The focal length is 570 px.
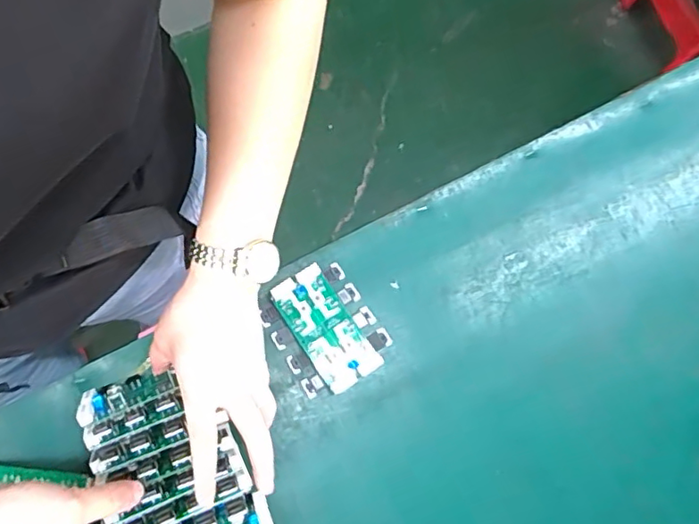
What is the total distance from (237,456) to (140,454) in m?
0.074

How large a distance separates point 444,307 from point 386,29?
1.286 metres

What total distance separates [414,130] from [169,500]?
4.026 feet

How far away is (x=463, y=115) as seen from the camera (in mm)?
1506

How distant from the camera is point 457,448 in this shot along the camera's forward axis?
52.6cm

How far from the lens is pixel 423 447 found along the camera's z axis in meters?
0.522

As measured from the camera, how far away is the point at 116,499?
36.7 centimetres

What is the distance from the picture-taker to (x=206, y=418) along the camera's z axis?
15.65 inches

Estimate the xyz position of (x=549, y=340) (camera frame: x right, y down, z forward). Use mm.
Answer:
(179, 71, 562)

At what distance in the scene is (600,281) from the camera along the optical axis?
0.589 m

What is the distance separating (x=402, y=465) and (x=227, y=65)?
0.367 m

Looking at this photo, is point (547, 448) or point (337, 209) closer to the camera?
point (547, 448)

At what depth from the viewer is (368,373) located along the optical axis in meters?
0.517

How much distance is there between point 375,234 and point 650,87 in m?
0.359

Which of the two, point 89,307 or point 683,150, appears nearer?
point 89,307

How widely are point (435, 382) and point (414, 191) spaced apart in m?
0.914

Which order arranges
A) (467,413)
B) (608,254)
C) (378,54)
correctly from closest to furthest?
(467,413), (608,254), (378,54)

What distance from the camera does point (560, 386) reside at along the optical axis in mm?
551

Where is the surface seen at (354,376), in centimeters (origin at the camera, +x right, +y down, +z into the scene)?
(0.1, 10.1, 51.6)

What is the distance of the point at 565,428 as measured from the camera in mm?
542

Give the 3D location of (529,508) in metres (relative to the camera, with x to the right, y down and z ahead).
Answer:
(0.148, 0.208, 0.519)

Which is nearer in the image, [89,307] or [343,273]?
[89,307]

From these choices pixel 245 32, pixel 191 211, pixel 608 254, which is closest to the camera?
pixel 245 32
